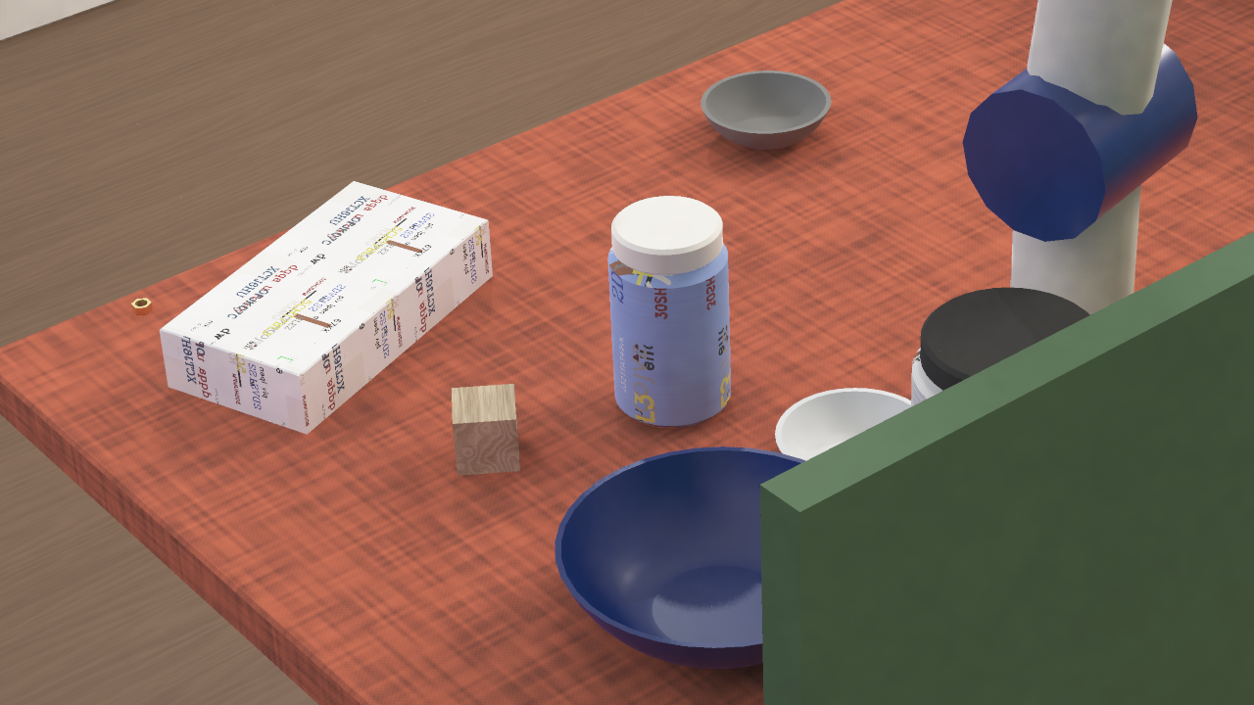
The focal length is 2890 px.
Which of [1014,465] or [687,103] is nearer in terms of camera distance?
[1014,465]

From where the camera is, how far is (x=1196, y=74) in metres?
1.776

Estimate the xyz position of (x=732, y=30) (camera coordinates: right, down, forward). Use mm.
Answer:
(118, -360, 3234)

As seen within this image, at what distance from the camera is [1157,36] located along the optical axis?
1.322 m

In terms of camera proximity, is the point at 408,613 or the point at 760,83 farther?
the point at 760,83

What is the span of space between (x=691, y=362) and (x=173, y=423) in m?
0.275

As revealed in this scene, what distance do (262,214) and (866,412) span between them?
1558 millimetres

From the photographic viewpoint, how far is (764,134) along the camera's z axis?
1.691 metres

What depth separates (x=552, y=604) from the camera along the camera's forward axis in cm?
136.9

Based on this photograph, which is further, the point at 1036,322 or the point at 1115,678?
the point at 1036,322

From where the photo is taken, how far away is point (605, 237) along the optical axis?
1644mm

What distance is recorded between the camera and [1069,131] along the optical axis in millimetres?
1327

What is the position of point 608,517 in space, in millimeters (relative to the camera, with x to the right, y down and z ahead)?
(-9, 79, 1376)

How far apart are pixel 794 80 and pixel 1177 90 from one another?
41.5 cm

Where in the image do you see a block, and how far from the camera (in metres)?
[485, 429], 1.443 metres

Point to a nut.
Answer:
(141, 306)

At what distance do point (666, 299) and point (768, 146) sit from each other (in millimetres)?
293

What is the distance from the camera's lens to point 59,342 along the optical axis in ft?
5.168

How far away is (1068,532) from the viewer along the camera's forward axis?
103.8 cm
